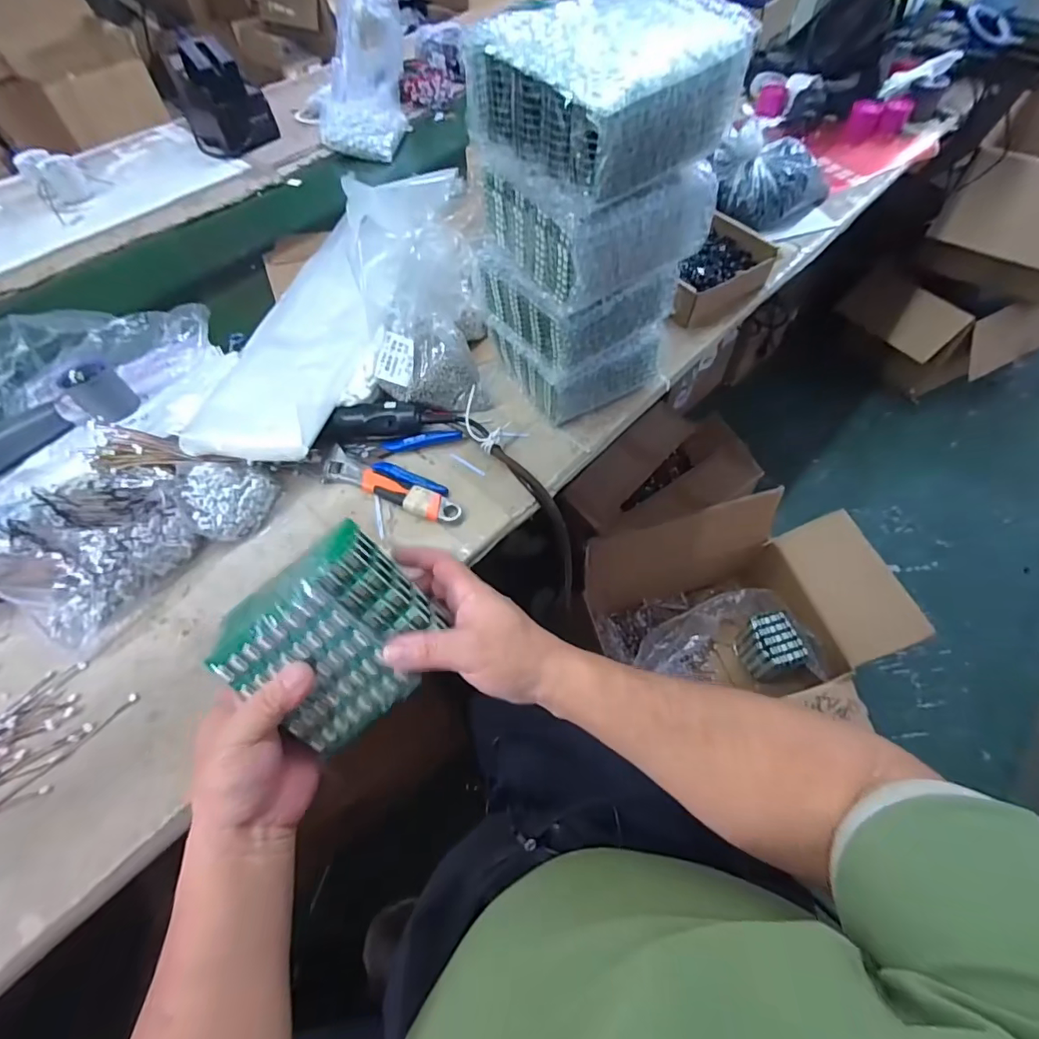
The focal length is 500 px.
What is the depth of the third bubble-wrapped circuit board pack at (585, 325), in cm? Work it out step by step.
Edge pixels: (482, 290), (672, 308)
Physical span across the view: about 20.3 cm
Span in the image = sqrt((672 - 482)^2 + (308 - 290)^2) = 191 px
Distance = focal length * physical span / span in the image = 500 * 20.3 / 191 = 53.1 cm
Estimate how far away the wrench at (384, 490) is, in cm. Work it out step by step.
Edge pixels: (325, 460), (459, 522)
Physical span across the view: about 15.8 cm
Span in the image = sqrt((459 - 325)^2 + (522 - 460)^2) = 148 px
Distance = focal length * physical span / span in the image = 500 * 15.8 / 148 = 53.4 cm
